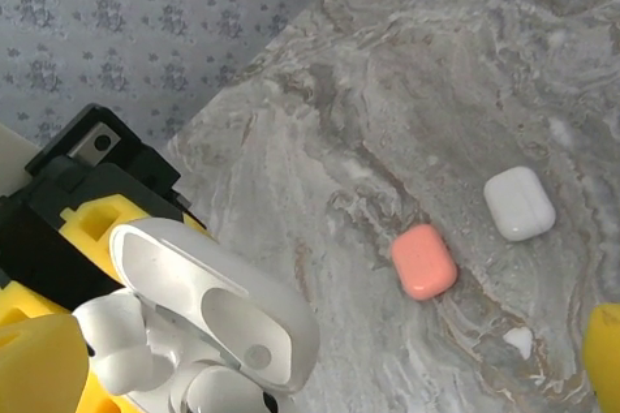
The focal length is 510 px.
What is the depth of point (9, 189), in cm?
17.4
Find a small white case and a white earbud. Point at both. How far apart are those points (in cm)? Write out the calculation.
Small white case: pixel (522, 211), depth ≈ 39.0 cm
White earbud: pixel (111, 319), depth ≈ 10.9 cm
Offset across the image ≈ 19.7 cm
Depth offset = 39.0 - 10.9 = 28.1 cm
Distance = √(offset across the image² + depth offset²) = √(19.7² + 28.1²) = 34.3 cm
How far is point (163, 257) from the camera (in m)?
0.118
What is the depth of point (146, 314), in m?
0.116
